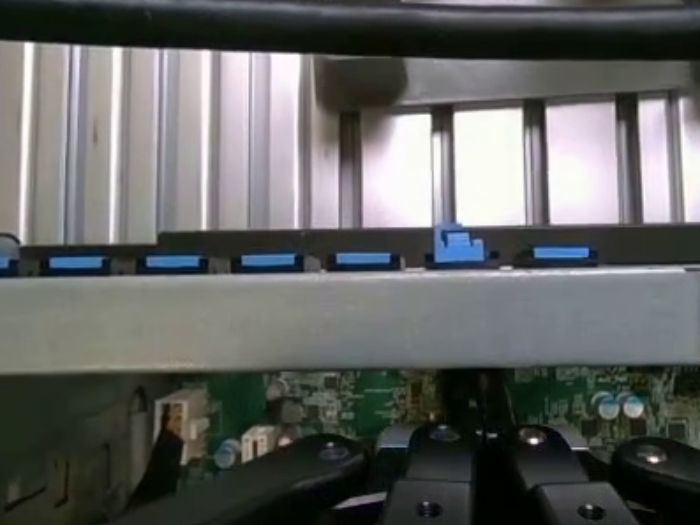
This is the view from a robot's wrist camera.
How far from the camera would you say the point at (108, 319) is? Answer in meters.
0.125 meters, roughly.
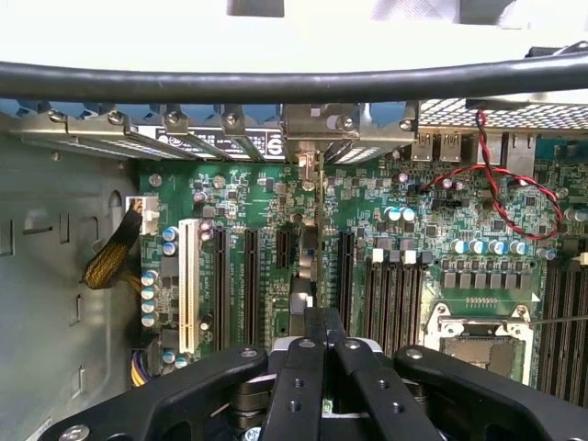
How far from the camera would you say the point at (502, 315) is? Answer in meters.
0.246 meters, roughly.
